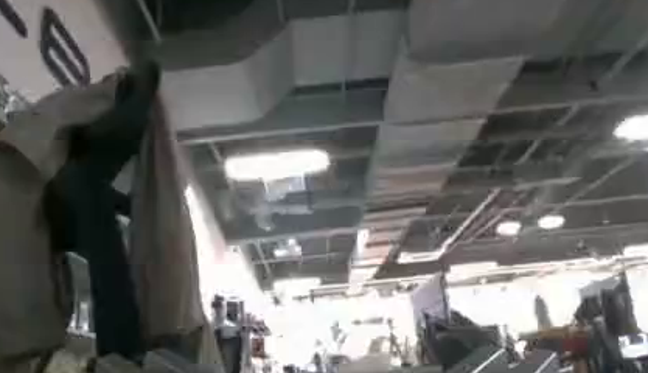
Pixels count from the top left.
hanging cloth pixel ... (16, 243)
nearest pick (the surface at (148, 224), the surface at (452, 244)) ... the surface at (148, 224)
